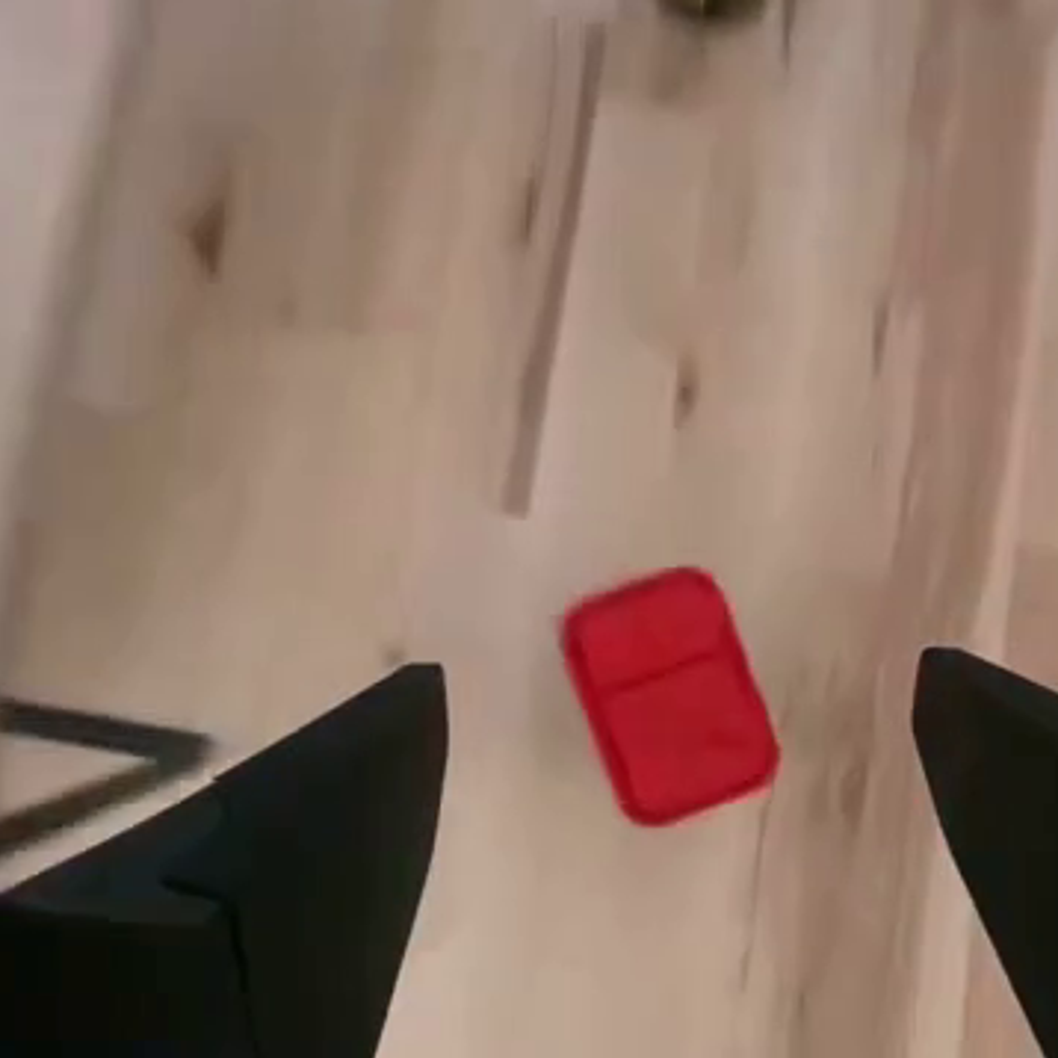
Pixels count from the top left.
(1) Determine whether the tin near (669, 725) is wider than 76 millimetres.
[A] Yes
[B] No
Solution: B
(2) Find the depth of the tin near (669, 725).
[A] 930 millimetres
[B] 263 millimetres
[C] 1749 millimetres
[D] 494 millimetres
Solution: B
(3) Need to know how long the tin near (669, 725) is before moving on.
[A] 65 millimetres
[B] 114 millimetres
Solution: A
